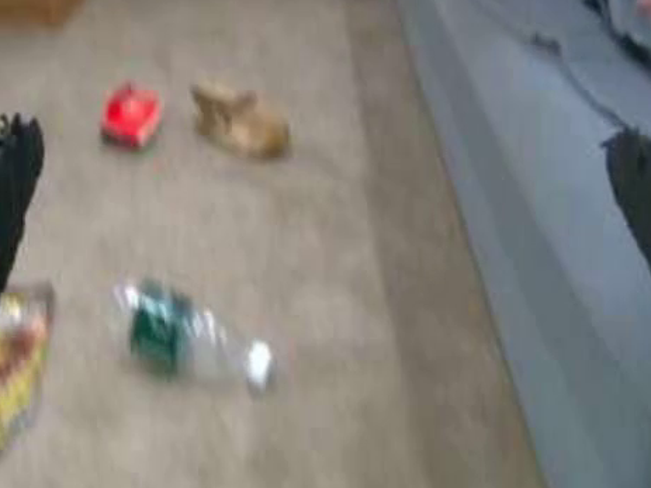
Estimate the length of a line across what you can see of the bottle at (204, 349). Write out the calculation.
Actual size: about 17.0 cm
Endpoints: (120, 307), (269, 382)
Size in the image = sqrt((269 - 120)^2 + (382 - 307)^2) = 167 px
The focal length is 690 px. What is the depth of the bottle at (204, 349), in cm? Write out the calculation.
Distance = focal length * actual size / size in the image = 690 * 17.0 / 167 = 70.2 cm
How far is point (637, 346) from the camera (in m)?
0.43
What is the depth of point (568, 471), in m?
0.58
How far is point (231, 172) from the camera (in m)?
1.08
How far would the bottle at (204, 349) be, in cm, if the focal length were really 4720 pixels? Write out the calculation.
Distance = focal length * actual size / size in the image = 4720 * 17.0 / 167 = 480.5 cm
